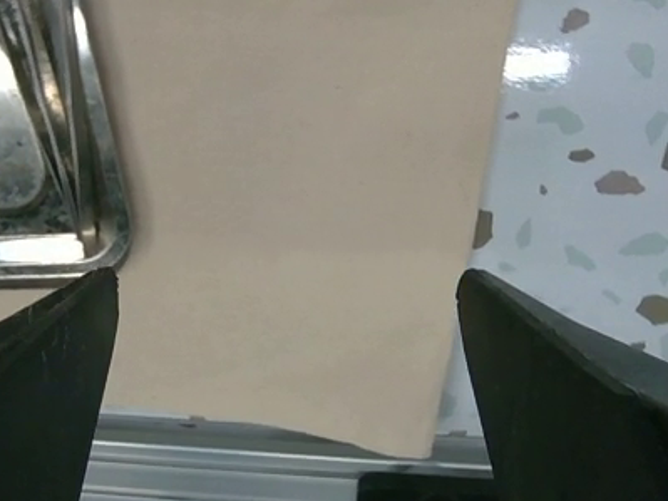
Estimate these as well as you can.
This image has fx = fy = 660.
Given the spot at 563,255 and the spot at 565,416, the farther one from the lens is the spot at 563,255.
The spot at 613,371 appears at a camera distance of 9.0 cm.
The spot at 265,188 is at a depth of 29.1 cm.
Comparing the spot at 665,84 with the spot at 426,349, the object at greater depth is the spot at 426,349.
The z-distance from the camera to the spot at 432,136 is 27.7 cm.
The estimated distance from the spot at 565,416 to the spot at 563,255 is 22.9 cm.
